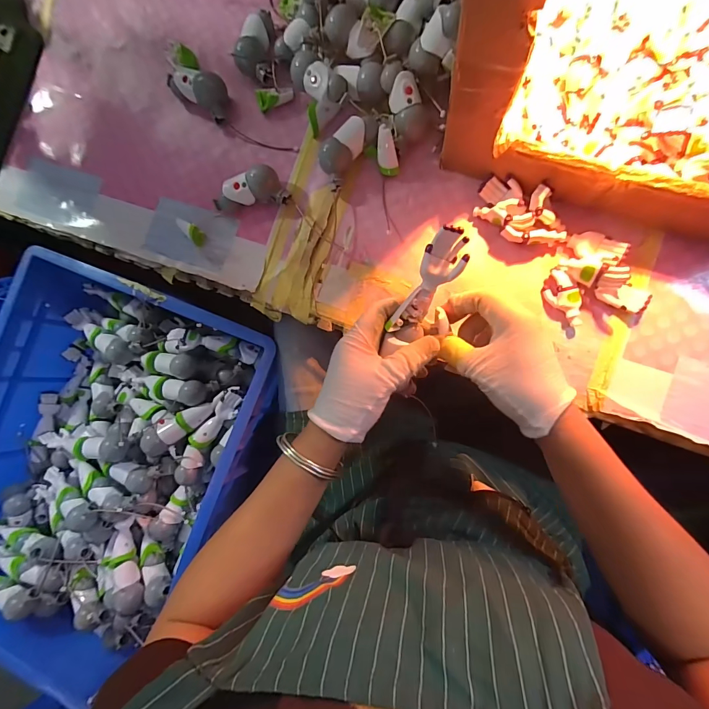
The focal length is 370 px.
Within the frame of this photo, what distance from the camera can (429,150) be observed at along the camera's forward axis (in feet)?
1.297

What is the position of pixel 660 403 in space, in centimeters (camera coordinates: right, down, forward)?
(29.3, 4.7, 35.1)

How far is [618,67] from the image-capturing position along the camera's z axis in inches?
13.18

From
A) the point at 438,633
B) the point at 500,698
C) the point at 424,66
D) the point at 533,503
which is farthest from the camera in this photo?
the point at 533,503

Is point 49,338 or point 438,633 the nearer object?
point 438,633

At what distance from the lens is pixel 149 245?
17.31 inches

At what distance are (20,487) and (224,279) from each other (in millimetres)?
517

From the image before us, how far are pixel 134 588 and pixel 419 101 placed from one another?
685 mm

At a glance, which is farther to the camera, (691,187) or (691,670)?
(691,187)

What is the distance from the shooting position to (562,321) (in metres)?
0.367

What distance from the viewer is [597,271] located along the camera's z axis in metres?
0.340

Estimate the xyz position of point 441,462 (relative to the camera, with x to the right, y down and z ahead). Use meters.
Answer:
(0.101, 0.126, 0.427)

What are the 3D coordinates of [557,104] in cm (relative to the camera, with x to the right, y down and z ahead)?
(19.0, -23.4, 34.3)

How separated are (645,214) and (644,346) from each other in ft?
0.410

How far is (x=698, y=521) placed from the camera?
0.608 metres

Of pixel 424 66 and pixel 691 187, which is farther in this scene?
pixel 424 66

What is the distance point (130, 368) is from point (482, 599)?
56.7cm

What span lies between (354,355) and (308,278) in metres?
0.153

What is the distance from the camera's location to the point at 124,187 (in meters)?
0.453

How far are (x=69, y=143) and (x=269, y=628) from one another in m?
0.587

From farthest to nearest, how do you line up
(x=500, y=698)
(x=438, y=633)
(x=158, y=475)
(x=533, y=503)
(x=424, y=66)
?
1. (x=158, y=475)
2. (x=533, y=503)
3. (x=424, y=66)
4. (x=438, y=633)
5. (x=500, y=698)

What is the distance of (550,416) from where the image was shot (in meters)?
0.268

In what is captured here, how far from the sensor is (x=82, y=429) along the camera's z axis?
0.559m
